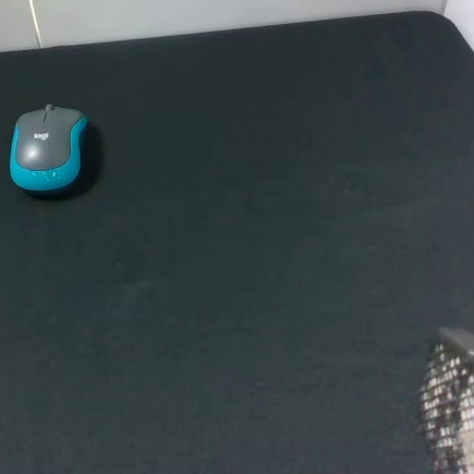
the mouse at <48, 135> distance from lens - 501 mm
the mouse at <48, 135> breadth - 53 mm
